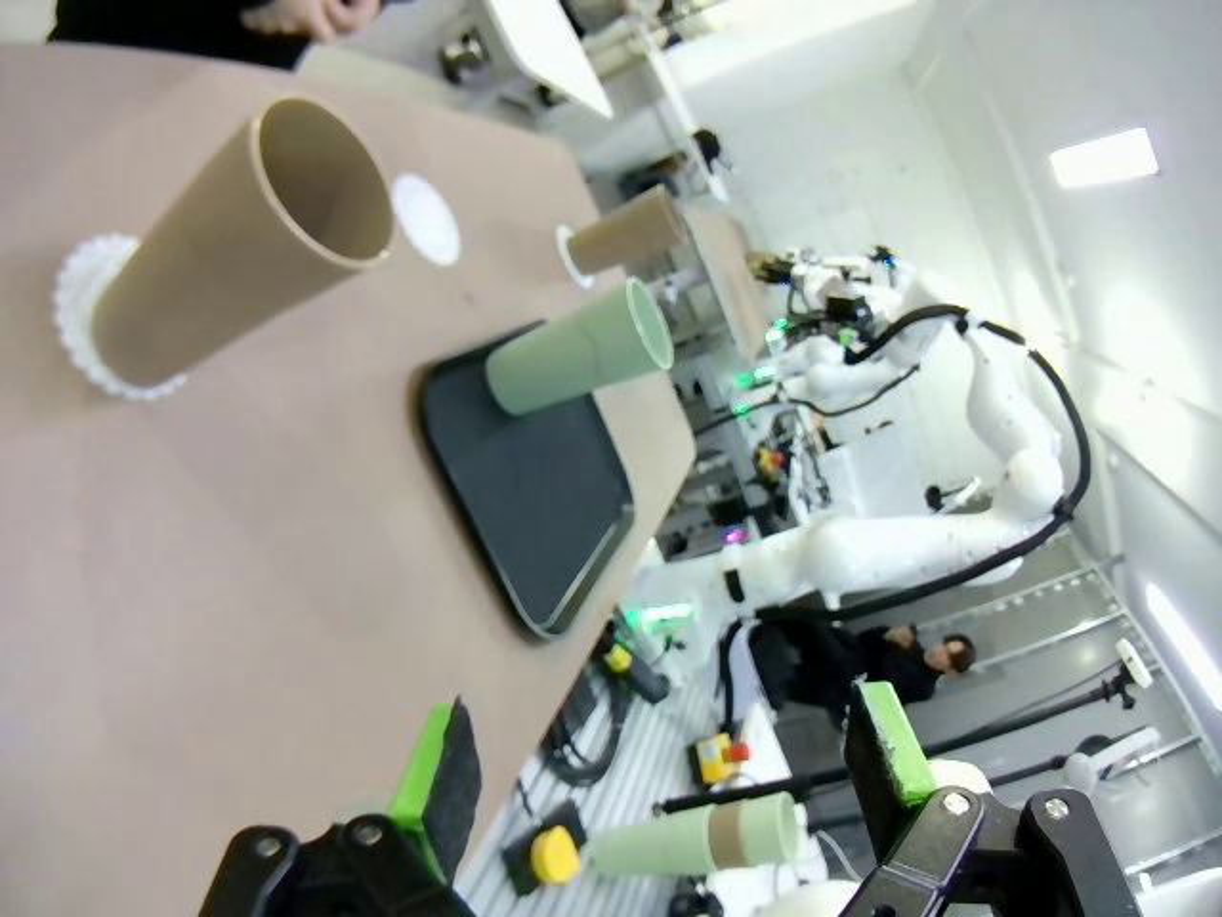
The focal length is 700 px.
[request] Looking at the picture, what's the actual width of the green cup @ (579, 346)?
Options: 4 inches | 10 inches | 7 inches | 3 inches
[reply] 3 inches
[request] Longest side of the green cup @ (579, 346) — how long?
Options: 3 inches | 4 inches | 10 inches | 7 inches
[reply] 7 inches
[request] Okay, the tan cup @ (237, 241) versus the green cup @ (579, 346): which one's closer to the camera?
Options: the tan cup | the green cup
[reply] the tan cup
